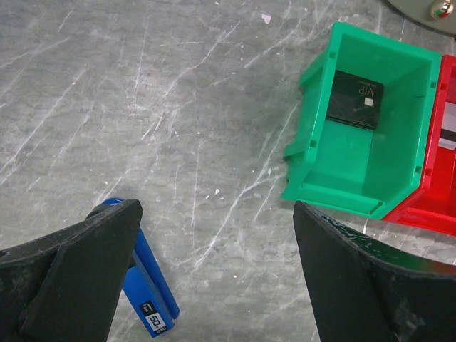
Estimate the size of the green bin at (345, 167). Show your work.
True size ≈ 18.6 cm
Opposite edges: (343, 210), (380, 36)
Size in the image = sqrt((380 - 343)^2 + (210 - 36)^2) = 178 px
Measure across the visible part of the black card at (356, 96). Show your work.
True size ≈ 5.9 cm
Opposite edges: (350, 124), (361, 77)
Size in the image = sqrt((361 - 350)^2 + (124 - 77)^2) = 48 px
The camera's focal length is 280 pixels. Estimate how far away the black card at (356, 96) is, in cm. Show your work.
Distance = focal length * true size / size in the image = 280 * 5.9 / 48 = 34.4 cm
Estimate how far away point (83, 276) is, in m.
0.096
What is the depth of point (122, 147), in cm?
31.9
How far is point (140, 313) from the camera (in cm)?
27.7
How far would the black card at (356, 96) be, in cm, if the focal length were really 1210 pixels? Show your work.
Distance = focal length * true size / size in the image = 1210 * 5.9 / 48 = 148.7 cm
